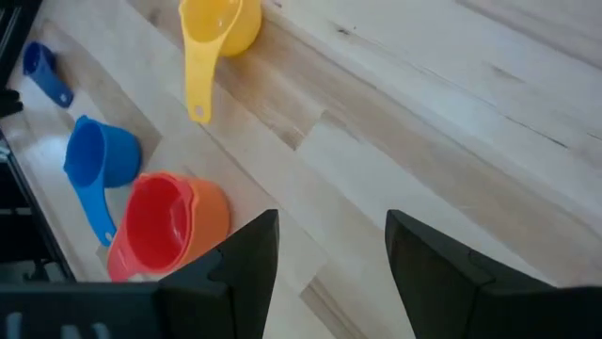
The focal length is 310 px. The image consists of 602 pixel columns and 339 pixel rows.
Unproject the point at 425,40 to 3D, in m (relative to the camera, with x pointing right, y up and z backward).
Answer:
(0.087, 0.095, -0.220)

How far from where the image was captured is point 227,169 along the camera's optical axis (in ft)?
0.965

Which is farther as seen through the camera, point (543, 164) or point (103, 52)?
point (103, 52)

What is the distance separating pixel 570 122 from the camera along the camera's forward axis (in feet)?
0.584

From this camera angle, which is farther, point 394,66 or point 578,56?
point 394,66

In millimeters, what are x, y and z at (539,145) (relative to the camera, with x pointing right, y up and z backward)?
(142, 16, -184)

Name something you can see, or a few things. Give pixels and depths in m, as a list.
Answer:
- orange cup (212, 216): 0.262 m
- red cup (154, 231): 0.286 m

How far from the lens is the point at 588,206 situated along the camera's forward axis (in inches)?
6.73

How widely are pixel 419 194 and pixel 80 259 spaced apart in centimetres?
42.7

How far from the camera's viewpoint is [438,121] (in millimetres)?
211

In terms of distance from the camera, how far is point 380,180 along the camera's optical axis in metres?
0.226

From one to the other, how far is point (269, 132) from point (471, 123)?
160 mm

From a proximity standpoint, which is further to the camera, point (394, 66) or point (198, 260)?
point (394, 66)

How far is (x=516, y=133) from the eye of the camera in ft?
0.623

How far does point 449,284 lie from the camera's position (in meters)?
0.066

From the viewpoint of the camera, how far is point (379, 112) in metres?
0.231

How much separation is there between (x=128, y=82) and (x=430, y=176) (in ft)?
1.216

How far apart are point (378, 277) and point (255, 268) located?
0.169 m
